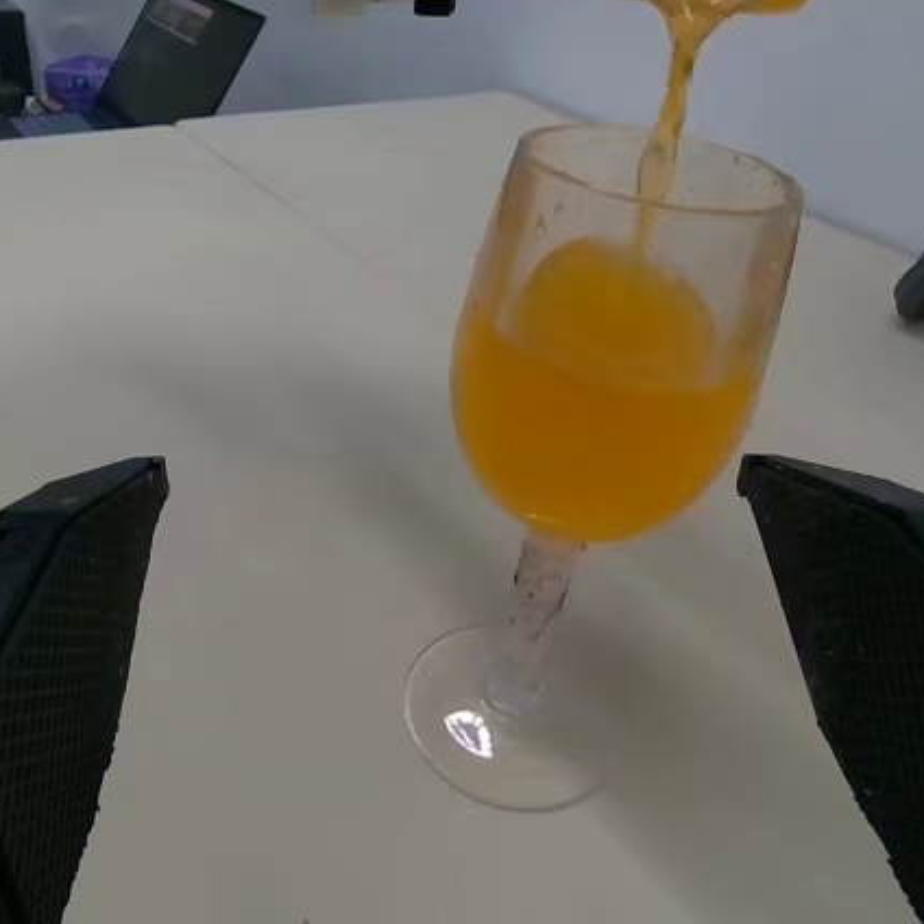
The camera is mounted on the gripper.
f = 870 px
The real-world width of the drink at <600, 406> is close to 62 mm.
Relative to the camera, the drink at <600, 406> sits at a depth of 173 mm.
